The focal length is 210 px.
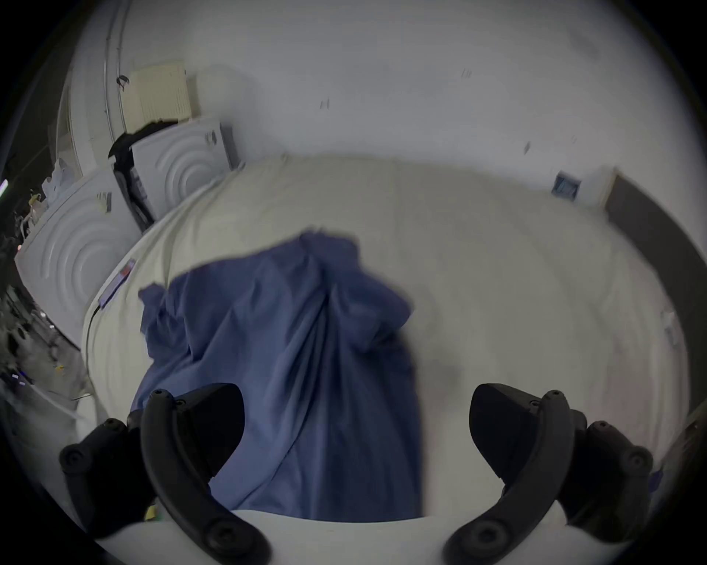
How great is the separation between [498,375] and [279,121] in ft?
4.241

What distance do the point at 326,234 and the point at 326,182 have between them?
11.25 inches

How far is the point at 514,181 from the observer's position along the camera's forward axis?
746 millimetres

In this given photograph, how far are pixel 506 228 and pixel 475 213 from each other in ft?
0.273

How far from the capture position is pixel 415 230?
36.8cm

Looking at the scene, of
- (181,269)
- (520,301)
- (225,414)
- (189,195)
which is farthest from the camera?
(189,195)

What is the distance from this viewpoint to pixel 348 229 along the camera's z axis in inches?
14.65

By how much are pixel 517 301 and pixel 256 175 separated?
2.733 feet

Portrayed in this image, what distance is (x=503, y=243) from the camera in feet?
1.127

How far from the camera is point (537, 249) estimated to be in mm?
333

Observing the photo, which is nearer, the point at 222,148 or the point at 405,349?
the point at 405,349

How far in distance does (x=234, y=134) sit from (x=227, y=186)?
71.0 cm

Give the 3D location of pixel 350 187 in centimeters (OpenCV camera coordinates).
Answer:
(-1.0, -25.4, 51.6)

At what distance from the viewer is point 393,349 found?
8.31 inches

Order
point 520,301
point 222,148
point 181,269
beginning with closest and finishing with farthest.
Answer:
point 520,301
point 181,269
point 222,148

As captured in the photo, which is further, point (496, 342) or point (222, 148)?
point (222, 148)

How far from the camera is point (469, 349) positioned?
0.692 feet

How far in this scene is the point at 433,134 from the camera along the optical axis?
29.25 inches

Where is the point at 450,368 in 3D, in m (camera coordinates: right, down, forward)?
(0.104, 0.091, 0.200)

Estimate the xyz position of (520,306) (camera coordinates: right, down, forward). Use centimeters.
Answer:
(24.4, 3.4, 24.5)

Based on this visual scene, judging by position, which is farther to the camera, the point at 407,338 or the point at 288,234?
the point at 288,234

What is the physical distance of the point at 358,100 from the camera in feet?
2.332

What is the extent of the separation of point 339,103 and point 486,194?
764mm
